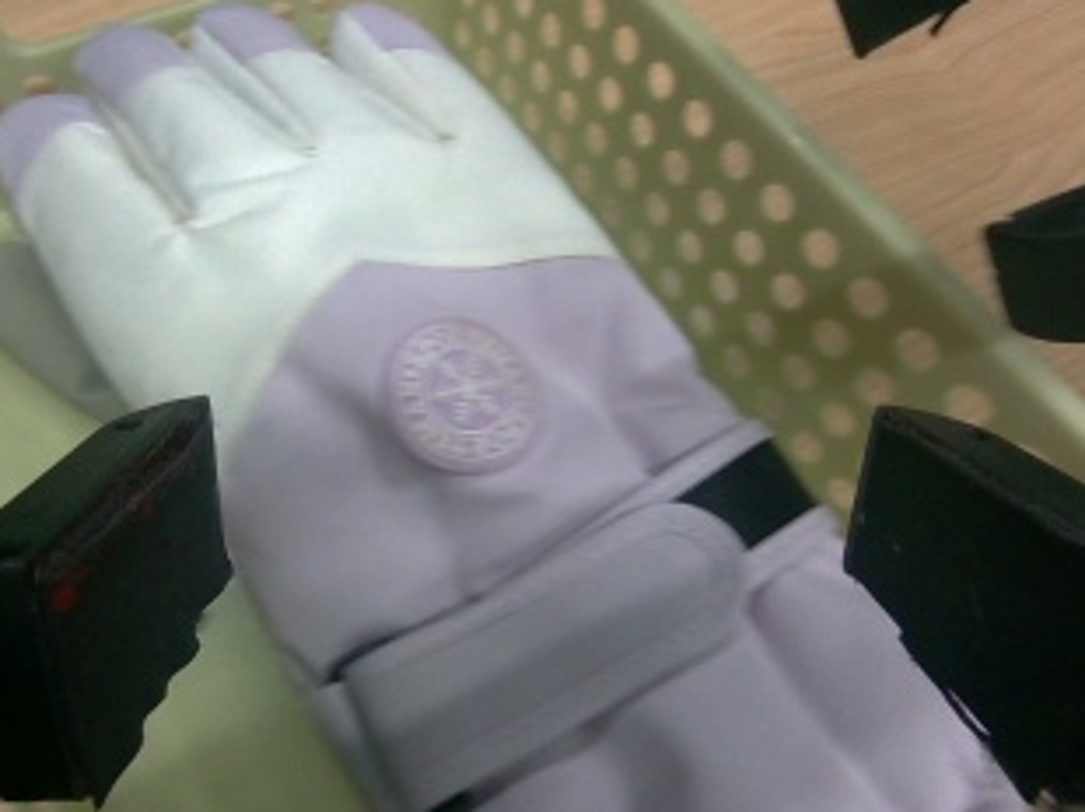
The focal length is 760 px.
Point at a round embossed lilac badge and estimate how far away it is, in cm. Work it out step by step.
Position in the image: (463, 390)
Opposite edges: (390, 395), (533, 395)
Size in the image = 533 − 390 = 143 px
Physical size ≈ 2.7 cm
Distance from the camera = focal length × physical size / size in the image = 760 × 2.7 / 143 = 14.3 cm
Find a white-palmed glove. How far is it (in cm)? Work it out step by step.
Position in the image: (327, 260)
Opposite edges: (271, 628), (685, 347)
Size in the image = √((685 − 271)² + (628 − 347)²) = 500 px
Physical size ≈ 9.9 cm
Distance from the camera = focal length × physical size / size in the image = 760 × 9.9 / 500 = 15.0 cm
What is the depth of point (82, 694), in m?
0.063
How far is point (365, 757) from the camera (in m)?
0.125
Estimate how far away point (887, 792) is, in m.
0.120
